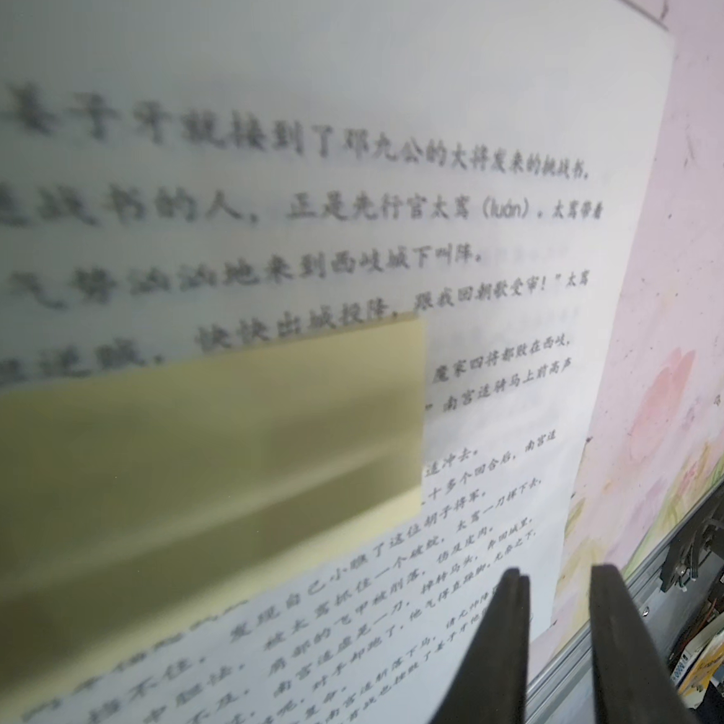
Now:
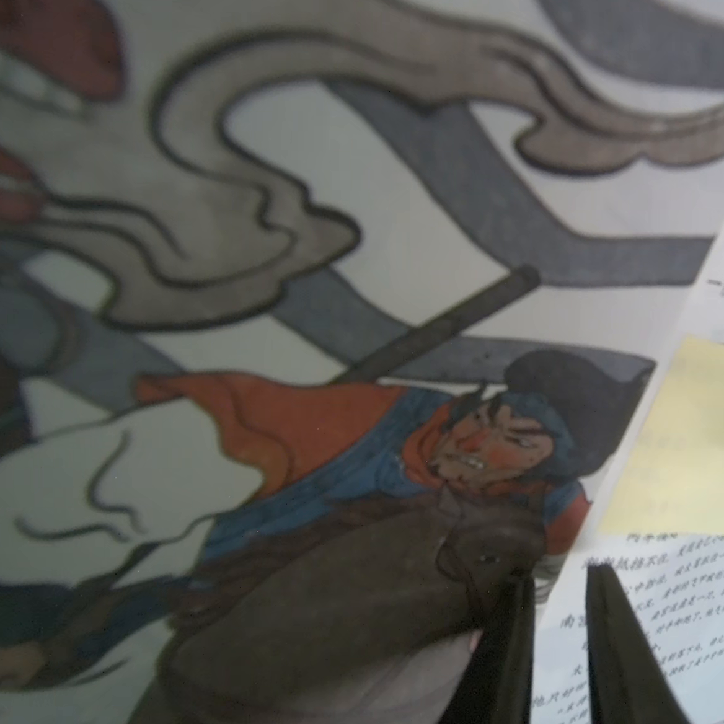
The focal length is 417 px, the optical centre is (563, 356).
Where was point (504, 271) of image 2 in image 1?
out of view
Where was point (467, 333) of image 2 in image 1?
out of view
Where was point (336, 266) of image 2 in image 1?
out of view
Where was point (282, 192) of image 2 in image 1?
out of view
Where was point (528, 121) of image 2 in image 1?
out of view
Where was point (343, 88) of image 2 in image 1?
out of view
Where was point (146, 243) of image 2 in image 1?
out of view
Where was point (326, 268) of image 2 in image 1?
out of view
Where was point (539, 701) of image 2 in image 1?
out of view
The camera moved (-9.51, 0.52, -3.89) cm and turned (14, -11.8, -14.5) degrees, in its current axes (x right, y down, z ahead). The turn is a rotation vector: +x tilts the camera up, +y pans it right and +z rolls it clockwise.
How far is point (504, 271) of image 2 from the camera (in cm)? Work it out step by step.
Same point in image 1: out of view, so can't triangulate
Estimated depth ≈ 6.9 cm
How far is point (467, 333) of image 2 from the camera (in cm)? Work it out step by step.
Same point in image 1: out of view, so can't triangulate
Estimated depth ≈ 7.0 cm
